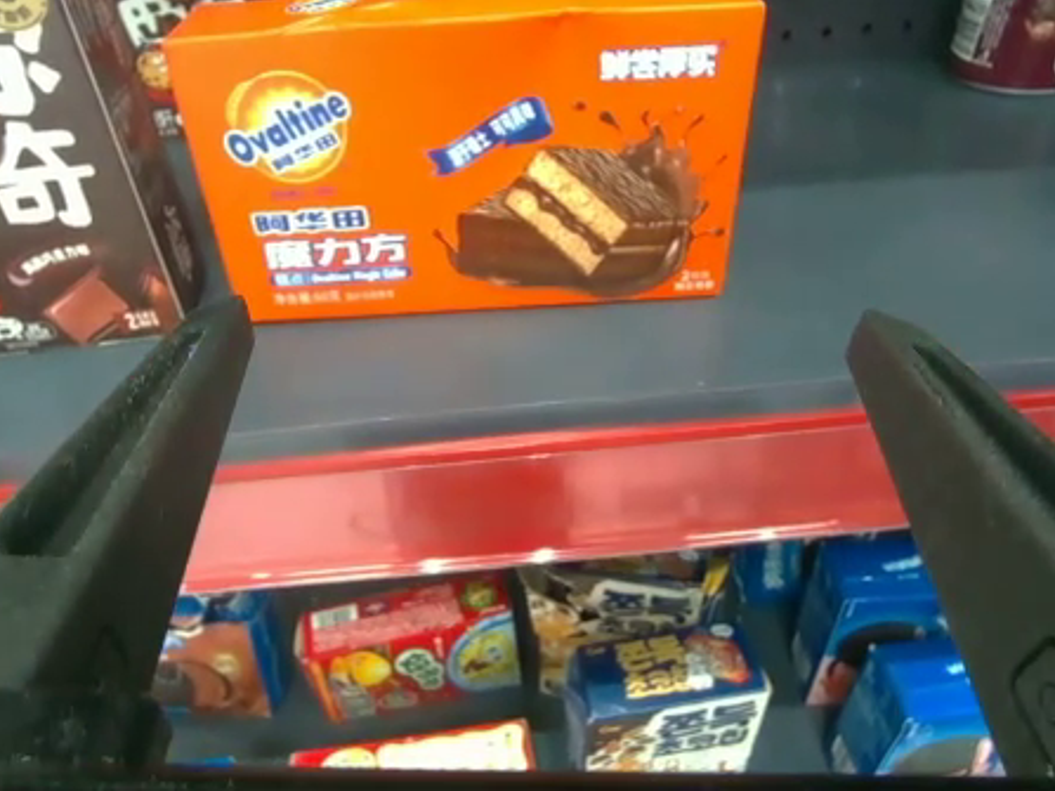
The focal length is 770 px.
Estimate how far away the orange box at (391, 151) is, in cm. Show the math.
Physical size ≈ 17.2 cm
Edge pixels: (196, 163), (745, 132)
Size in the image = √((745 - 196)² + (163 - 132)²) = 550 px
Depth = focal length × physical size / size in the image = 770 × 17.2 / 550 = 24.1 cm
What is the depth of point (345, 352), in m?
0.267
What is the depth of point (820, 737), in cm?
56.4
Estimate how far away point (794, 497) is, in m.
0.241
